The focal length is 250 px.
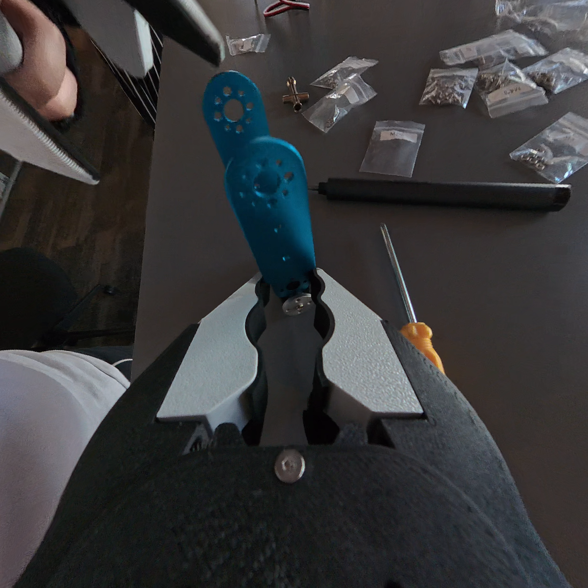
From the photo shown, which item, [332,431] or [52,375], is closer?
[332,431]

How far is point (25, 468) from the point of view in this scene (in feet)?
0.448

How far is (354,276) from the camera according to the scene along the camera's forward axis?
16.9 cm

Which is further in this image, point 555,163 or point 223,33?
point 223,33

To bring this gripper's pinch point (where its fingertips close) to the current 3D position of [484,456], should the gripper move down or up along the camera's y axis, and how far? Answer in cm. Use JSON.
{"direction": "down", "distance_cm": 4.9}

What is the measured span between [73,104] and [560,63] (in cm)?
38.7

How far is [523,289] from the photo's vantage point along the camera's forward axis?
14.9 cm

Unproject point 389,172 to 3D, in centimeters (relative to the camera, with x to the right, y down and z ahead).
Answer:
(7.7, -9.8, 20.0)

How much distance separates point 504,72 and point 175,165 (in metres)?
0.312

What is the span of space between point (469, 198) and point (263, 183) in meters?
0.162

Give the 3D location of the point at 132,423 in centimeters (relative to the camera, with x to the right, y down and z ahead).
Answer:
(-4.0, 3.2, 6.2)

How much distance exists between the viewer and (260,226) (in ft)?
0.293

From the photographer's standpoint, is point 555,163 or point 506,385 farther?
point 555,163

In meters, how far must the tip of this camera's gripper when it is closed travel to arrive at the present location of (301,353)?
0.050

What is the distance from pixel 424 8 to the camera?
29.0 centimetres

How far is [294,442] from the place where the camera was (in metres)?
0.134

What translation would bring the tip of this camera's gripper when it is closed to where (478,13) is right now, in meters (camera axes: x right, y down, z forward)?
(0.204, -0.295, 0.118)

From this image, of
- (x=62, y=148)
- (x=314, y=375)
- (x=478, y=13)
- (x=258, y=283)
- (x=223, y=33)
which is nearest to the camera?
(x=62, y=148)

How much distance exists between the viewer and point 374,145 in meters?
0.214

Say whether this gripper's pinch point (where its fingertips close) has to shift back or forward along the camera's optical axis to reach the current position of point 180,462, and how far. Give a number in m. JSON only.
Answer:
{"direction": "back", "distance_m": 0.103}

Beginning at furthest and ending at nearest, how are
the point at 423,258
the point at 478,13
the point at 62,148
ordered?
1. the point at 478,13
2. the point at 423,258
3. the point at 62,148

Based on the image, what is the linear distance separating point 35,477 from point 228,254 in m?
0.171

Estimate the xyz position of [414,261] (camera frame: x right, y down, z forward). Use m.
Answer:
(0.082, -0.022, 0.167)

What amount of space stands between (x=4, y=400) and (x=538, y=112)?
1.416ft

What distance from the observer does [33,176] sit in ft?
6.809

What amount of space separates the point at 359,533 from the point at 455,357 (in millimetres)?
127

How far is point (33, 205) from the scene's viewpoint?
1927mm
